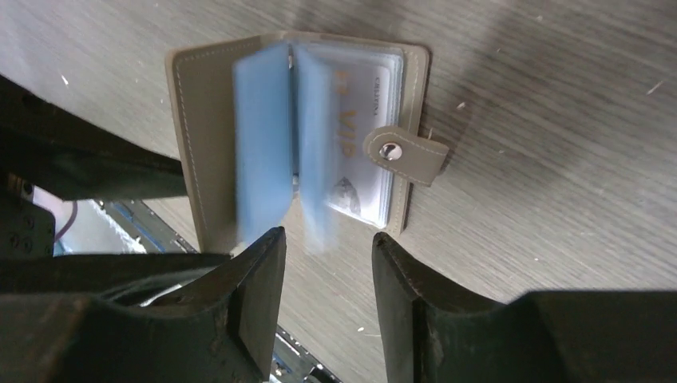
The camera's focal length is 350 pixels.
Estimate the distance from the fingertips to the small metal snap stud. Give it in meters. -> 0.046 m.
